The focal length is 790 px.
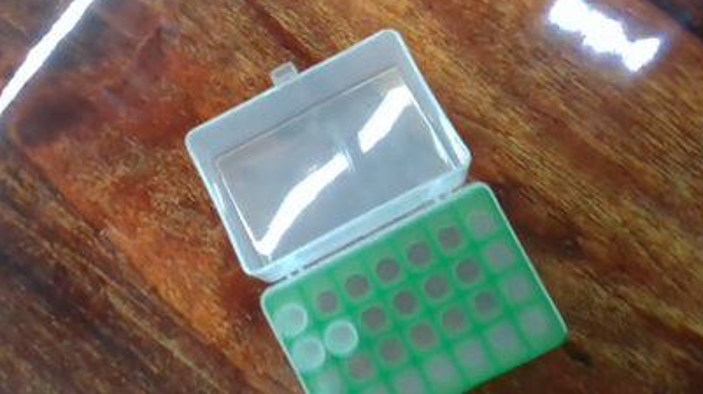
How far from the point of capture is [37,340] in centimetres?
51.6

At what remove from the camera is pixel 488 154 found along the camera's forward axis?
51.6 centimetres

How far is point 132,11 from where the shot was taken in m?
0.525

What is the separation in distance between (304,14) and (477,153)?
146 mm

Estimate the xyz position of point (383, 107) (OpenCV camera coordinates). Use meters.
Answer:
(0.020, -0.057, 0.506)

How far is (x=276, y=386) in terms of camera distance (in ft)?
1.673

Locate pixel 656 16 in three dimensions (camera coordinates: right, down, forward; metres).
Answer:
(0.197, -0.117, 0.517)

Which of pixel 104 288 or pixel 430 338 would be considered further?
pixel 104 288

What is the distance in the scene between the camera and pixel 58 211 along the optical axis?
1.703ft

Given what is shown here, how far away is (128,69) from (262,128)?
0.327ft

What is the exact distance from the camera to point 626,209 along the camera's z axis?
51.2 cm

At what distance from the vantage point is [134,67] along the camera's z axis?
52.3 centimetres

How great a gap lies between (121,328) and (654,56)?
0.387m

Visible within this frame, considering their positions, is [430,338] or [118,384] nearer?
[430,338]

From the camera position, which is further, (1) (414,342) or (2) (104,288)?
(2) (104,288)

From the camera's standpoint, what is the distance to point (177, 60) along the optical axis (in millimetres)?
523

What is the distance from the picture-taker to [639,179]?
51.3 centimetres

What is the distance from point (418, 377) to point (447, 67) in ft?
0.735

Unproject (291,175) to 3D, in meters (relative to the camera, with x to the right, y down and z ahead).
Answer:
(-0.038, -0.014, 0.509)

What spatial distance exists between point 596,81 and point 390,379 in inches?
10.04

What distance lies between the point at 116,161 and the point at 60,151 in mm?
38
